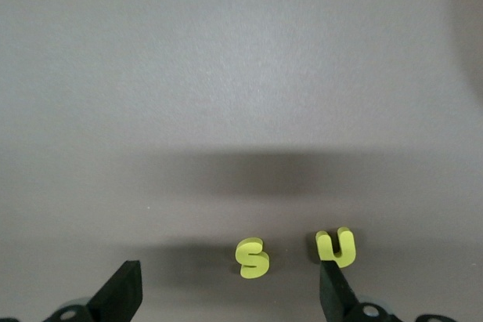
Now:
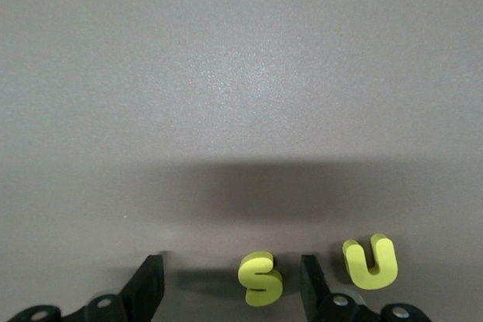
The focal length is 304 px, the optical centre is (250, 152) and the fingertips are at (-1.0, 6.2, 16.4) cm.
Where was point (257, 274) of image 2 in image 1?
[250, 254]
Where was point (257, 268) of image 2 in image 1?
[250, 250]
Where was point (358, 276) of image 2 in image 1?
[326, 258]
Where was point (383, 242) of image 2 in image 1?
[346, 233]
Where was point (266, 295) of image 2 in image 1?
[256, 271]
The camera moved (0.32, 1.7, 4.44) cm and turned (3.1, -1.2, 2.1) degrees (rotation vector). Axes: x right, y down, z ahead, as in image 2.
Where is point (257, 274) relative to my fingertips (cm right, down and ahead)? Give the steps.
Same point in image 1: (250, 254)
Lens distortion: small
Without the rotation = (250, 254) rotated by (-3.1, 1.2, -2.1) degrees = (261, 273)
Parallax in x = 261 - 257 = 4 px, too small to triangulate
Depth by eye ≈ 15.0 cm
Right of the camera = (x - centre x) · depth / focal length = (257 - 250) · 15.0 / 304 = 0.3 cm
Down from the camera = (y - centre y) · depth / focal length = (274 - 152) · 15.0 / 304 = 6.0 cm
Offset = (right, down, depth) - fingertips = (0.3, 6.0, 15.0) - (-1.0, 6.2, 16.4) = (1.3, -0.2, -1.4) cm
Between the fingers? yes
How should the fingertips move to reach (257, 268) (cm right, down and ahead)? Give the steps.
Same point in image 1: (250, 250)
Lens distortion: small
Without the rotation = (250, 250) rotated by (-3.1, 1.2, -2.1) degrees = (260, 268)
Parallax in x = 260 - 257 = 3 px, too small to triangulate
Depth by eye ≈ 15.0 cm
Right of the camera = (x - centre x) · depth / focal length = (257 - 250) · 15.0 / 304 = 0.3 cm
Down from the camera = (y - centre y) · depth / focal length = (268 - 152) · 15.0 / 304 = 5.7 cm
Offset = (right, down, depth) - fingertips = (0.3, 5.7, 15.0) - (-1.0, 6.2, 16.4) = (1.3, -0.5, -1.4) cm
Between the fingers? yes
